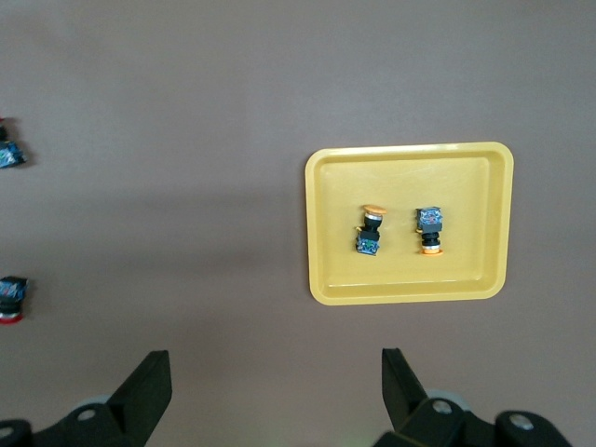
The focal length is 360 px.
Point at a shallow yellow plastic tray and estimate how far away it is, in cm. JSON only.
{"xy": [464, 179], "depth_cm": 60.1}
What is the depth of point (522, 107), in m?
0.577
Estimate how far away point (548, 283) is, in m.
0.636
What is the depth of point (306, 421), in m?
0.695
